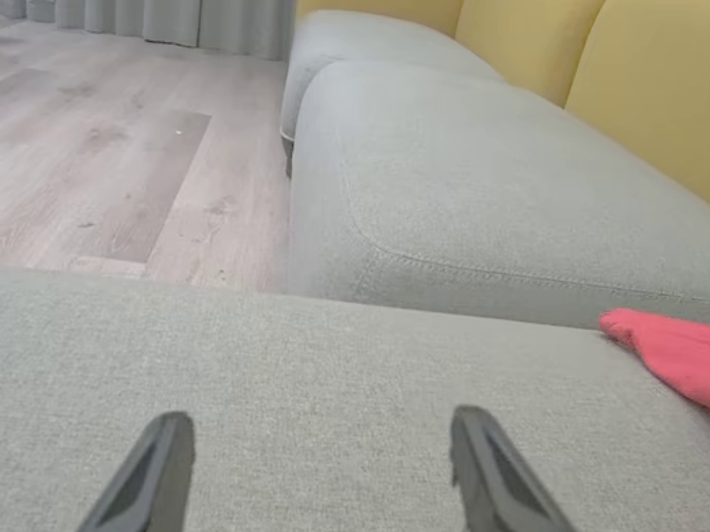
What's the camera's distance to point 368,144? I'd say 3.0ft.
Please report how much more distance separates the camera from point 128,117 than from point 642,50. By about 2.6ft.
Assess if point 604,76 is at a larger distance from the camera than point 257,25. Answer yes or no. no
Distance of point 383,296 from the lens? Around 2.1ft.
